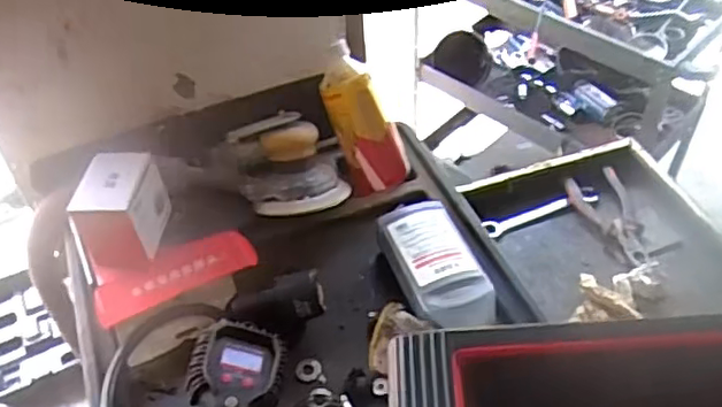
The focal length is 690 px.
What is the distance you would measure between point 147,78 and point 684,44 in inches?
35.90

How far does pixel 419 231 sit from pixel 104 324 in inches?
12.29

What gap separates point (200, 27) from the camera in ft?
2.239

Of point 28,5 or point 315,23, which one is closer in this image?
point 28,5

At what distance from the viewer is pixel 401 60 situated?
4.936ft

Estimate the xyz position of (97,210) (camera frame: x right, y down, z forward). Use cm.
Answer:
(-22.7, 0.6, 59.5)

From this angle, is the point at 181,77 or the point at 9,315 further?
the point at 9,315

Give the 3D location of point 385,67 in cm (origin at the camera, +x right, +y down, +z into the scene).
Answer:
(5.4, -29.7, 150.8)

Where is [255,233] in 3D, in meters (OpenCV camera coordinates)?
(-0.109, 0.031, 0.716)

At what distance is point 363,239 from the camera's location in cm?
73.7

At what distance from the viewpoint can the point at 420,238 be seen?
0.690m

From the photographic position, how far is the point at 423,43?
1497 millimetres

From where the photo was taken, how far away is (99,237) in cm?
62.6

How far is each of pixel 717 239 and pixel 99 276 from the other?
2.448 feet

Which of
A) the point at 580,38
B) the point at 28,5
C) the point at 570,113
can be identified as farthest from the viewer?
the point at 570,113

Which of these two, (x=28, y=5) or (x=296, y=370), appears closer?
(x=28, y=5)

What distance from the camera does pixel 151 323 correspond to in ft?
2.112

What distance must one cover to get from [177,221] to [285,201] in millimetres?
109

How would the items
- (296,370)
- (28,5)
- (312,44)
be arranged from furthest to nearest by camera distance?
(312,44) > (296,370) > (28,5)

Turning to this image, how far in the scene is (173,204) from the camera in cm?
68.8

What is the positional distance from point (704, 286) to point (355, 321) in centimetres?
50.8

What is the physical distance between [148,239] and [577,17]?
92.3 centimetres

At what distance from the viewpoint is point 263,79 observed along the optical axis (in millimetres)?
728
